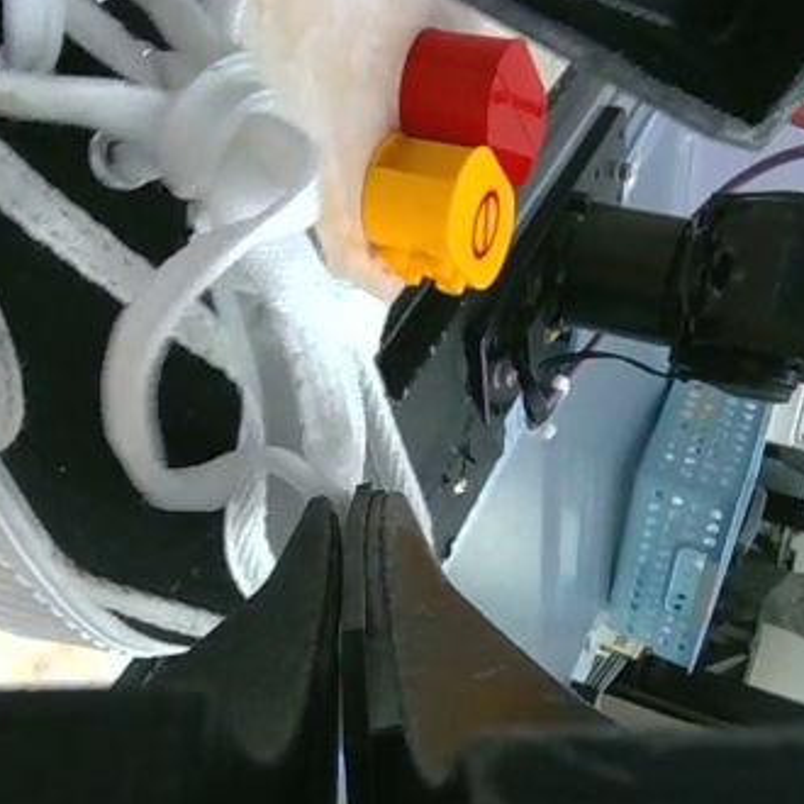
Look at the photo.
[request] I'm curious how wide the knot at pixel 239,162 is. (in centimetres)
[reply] Approx. 1.6 cm.
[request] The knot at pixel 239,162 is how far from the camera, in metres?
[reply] Approx. 0.128 m.
